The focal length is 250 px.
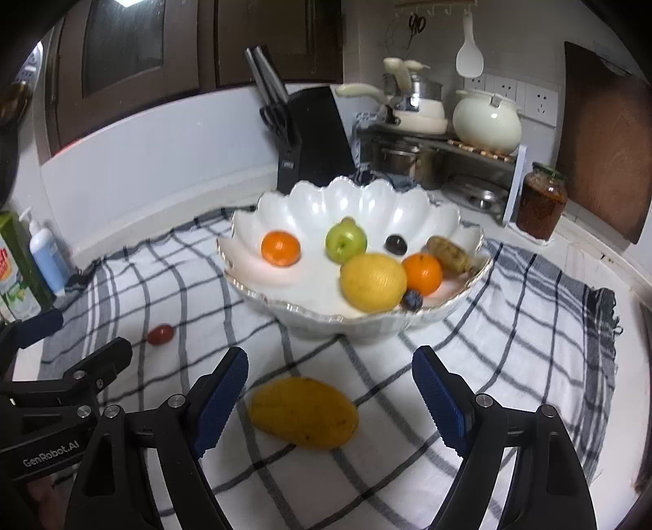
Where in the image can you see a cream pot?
(487, 120)

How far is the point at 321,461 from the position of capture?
14.1 cm

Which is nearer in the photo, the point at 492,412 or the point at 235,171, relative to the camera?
the point at 492,412

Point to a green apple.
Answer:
(345, 241)

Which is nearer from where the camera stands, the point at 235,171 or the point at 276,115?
the point at 276,115

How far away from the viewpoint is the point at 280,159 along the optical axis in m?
0.480

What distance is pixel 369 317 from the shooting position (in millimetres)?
150

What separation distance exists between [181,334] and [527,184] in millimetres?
595

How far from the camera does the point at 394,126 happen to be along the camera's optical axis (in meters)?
0.469

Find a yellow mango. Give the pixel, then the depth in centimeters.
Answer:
(304, 412), 14.0 centimeters

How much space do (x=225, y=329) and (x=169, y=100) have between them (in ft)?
1.521

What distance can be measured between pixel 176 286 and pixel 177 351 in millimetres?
110

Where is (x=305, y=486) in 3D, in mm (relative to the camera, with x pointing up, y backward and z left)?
(-137, -126, 16)

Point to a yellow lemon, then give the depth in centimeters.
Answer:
[373, 281], 20.8 centimeters

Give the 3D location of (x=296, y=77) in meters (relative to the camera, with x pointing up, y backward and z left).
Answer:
(0.518, -0.484, 0.084)

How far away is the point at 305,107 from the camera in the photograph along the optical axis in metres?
0.377

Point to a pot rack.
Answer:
(428, 143)

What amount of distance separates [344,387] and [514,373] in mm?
163

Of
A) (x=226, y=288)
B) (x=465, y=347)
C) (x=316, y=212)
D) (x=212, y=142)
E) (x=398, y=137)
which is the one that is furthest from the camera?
(x=398, y=137)

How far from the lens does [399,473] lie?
12.9cm

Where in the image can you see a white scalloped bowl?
(285, 204)

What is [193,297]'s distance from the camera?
271 millimetres

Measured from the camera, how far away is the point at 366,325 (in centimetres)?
15.9
